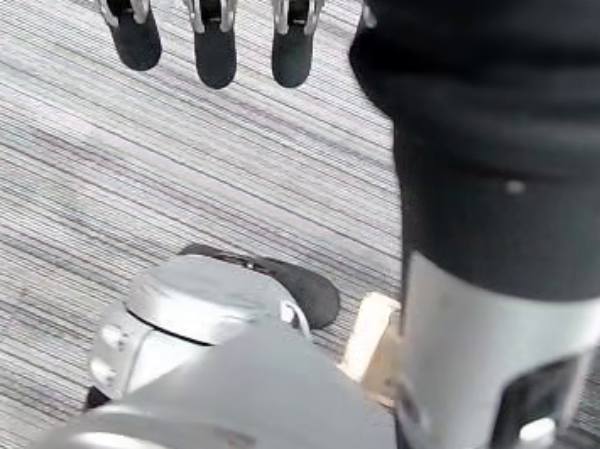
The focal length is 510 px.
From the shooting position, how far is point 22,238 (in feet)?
1.815

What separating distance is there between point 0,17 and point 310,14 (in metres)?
0.552

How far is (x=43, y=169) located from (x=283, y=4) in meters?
0.488

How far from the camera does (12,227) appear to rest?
55.2 cm

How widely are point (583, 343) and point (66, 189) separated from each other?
1.902 feet

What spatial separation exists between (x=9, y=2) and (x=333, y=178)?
0.430 m

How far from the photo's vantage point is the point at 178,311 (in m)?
0.260

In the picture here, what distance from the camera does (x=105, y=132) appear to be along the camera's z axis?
56.6cm

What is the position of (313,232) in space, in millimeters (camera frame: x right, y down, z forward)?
(15, 8, 584)

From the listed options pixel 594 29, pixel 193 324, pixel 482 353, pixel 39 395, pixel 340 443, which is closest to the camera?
pixel 594 29

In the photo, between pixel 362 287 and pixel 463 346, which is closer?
pixel 463 346

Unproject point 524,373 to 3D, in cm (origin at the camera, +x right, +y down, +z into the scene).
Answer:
(2.8, 1.9, 6.7)

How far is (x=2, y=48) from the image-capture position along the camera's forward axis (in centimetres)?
55.7

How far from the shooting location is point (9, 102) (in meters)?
0.556

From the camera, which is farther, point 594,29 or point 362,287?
point 362,287

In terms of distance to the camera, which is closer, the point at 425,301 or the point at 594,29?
the point at 594,29

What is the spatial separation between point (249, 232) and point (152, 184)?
0.123 metres

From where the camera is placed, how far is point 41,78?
1.839 feet

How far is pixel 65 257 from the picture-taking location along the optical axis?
55.7cm

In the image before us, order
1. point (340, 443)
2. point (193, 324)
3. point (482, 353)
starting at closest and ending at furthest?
point (482, 353)
point (340, 443)
point (193, 324)

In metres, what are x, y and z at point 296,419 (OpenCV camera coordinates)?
(-0.001, 0.056, 0.149)

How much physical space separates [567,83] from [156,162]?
1.831 feet

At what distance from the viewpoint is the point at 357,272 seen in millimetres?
588
